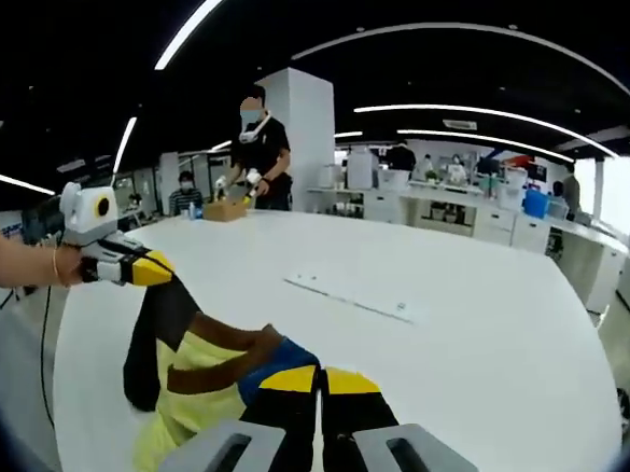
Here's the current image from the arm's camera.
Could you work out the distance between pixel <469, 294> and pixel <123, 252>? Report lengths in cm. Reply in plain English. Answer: A straight line from pixel <469, 294> to pixel <123, 252> would be 59.5 centimeters long.
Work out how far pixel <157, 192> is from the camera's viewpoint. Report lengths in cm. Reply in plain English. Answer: The z-distance from the camera to pixel <157, 192> is 463.3 centimeters.
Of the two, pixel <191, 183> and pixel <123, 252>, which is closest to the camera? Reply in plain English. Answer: Between pixel <191, 183> and pixel <123, 252>, the one closer to the camera is pixel <123, 252>.
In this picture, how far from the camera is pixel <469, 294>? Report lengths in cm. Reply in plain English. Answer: The range from the camera to pixel <469, 294> is 38.6 centimeters.
